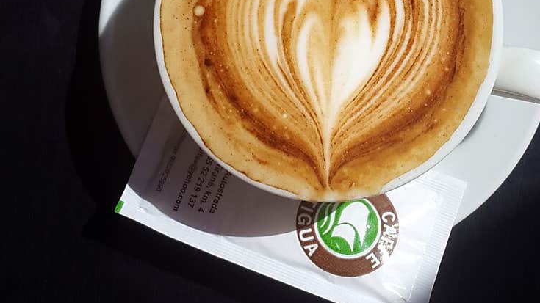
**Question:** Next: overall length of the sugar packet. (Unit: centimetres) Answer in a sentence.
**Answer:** The overall length of the sugar packet works out to 10.3 cm.

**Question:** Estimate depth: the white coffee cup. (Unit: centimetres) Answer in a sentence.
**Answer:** The distance from the camera to the white coffee cup is 29.0 cm.

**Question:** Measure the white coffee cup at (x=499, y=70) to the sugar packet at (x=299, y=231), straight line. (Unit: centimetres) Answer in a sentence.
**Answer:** distance from the white coffee cup at (x=499, y=70) to the sugar packet at (x=299, y=231) is roughly 8.4 cm

